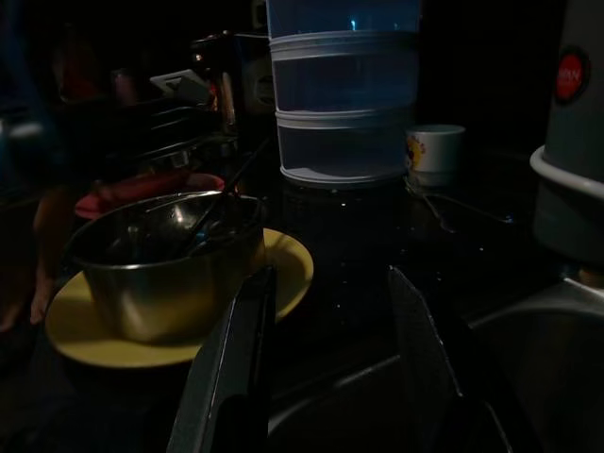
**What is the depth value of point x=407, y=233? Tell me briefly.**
Point x=407, y=233 lies at roughly 42.6 centimetres from the camera.

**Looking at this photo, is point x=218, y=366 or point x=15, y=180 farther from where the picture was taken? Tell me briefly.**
For point x=218, y=366 versus point x=15, y=180, the deeper object is point x=15, y=180.

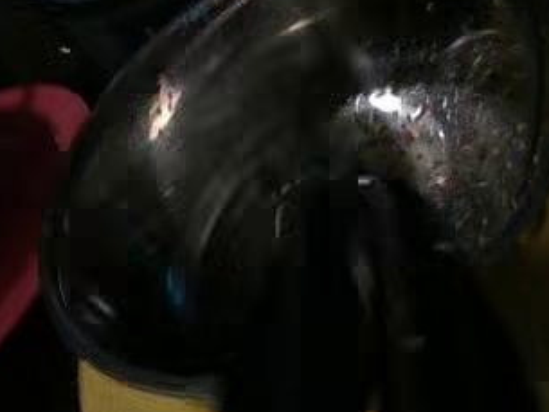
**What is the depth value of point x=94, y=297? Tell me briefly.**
Point x=94, y=297 lies at roughly 18.3 centimetres from the camera.

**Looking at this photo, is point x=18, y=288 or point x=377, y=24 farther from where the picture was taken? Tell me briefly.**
For point x=18, y=288 versus point x=377, y=24, the deeper object is point x=18, y=288.

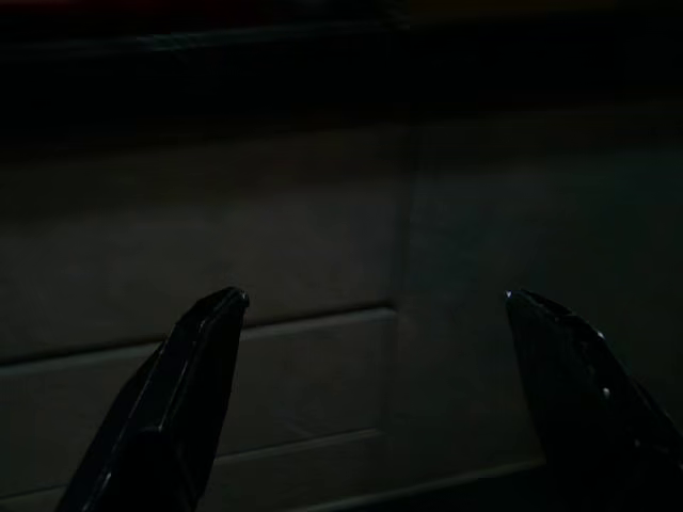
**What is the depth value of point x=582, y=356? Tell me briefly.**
Point x=582, y=356 lies at roughly 7.8 centimetres from the camera.

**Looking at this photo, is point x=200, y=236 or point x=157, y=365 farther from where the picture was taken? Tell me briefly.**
For point x=200, y=236 versus point x=157, y=365, the deeper object is point x=200, y=236.

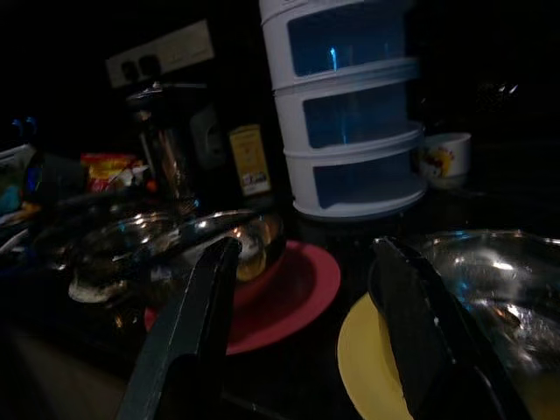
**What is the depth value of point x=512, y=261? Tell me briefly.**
Point x=512, y=261 lies at roughly 26.1 centimetres from the camera.

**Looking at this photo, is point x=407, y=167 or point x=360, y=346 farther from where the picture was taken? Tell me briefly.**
For point x=407, y=167 versus point x=360, y=346, the deeper object is point x=407, y=167.

